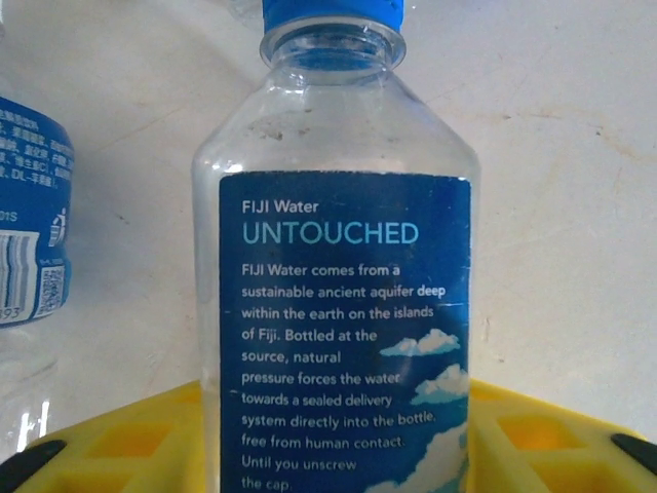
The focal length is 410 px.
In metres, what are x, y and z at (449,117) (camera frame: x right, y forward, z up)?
(0.035, 0.118, 0.038)

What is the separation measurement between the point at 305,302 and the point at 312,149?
2.3 centimetres

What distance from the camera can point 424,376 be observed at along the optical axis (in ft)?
0.20

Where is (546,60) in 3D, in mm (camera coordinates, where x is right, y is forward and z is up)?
(65, 119, 55)

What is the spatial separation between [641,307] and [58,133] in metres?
0.16

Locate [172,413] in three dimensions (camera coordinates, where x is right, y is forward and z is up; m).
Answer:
(-0.028, 0.073, -0.030)

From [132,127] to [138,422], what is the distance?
0.270ft

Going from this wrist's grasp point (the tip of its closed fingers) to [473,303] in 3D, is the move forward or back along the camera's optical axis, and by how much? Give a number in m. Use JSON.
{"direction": "forward", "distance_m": 0.023}

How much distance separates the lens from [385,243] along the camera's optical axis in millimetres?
60

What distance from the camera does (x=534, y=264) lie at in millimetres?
117

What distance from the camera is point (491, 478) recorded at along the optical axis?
6.0cm

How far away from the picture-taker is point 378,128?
0.07 metres

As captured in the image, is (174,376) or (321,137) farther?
(174,376)

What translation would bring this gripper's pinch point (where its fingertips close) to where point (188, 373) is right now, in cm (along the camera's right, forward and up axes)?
(-4.2, 2.1, -0.1)

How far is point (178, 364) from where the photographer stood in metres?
0.11

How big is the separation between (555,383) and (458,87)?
9.1 cm

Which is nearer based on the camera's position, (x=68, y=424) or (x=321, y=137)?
(x=321, y=137)

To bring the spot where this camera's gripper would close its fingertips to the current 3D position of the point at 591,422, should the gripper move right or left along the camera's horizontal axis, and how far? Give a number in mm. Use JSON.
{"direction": "right", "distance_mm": 43}

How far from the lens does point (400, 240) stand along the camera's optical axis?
2.37 inches

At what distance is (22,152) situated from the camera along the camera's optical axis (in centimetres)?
7.8

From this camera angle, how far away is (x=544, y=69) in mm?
119

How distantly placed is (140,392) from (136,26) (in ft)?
0.35

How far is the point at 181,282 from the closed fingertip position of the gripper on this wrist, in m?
0.05

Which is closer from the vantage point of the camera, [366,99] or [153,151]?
[366,99]

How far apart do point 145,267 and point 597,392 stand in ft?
0.45
